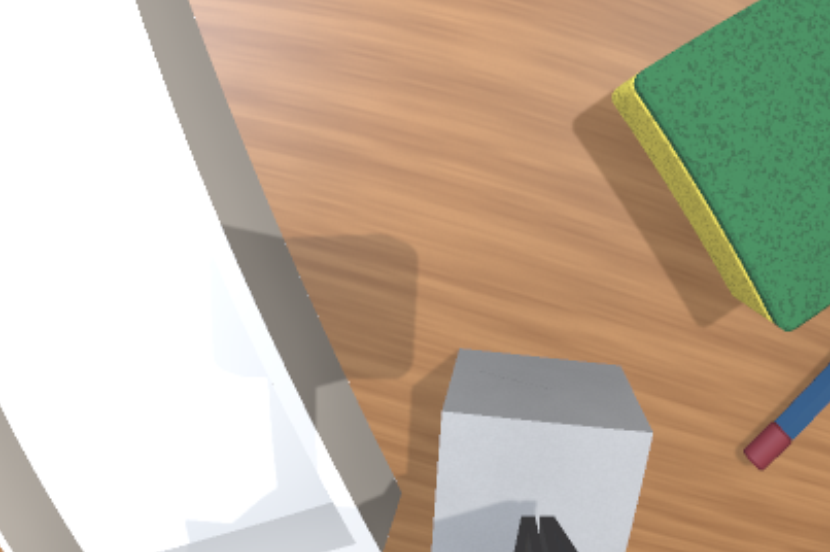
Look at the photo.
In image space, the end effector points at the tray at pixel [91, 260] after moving up.
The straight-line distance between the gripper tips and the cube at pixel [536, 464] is 17 mm.
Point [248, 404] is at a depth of 190 mm.
